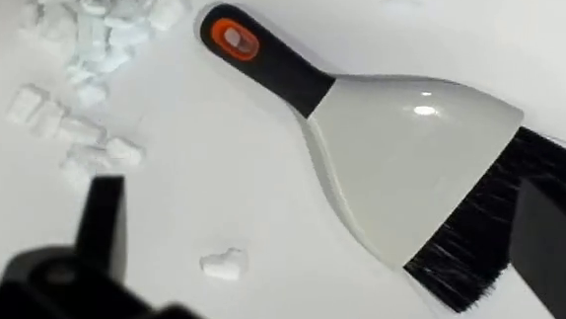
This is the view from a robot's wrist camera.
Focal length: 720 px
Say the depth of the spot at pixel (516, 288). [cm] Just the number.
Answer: 59.8
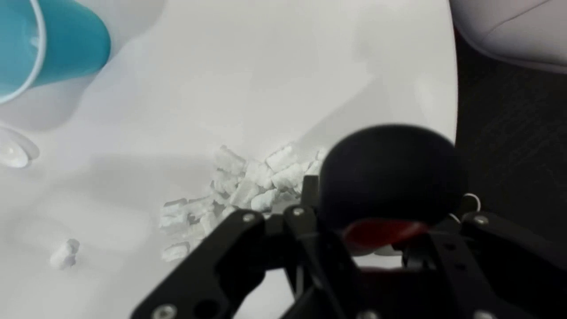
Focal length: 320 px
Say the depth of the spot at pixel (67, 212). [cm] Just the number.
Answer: 34.8
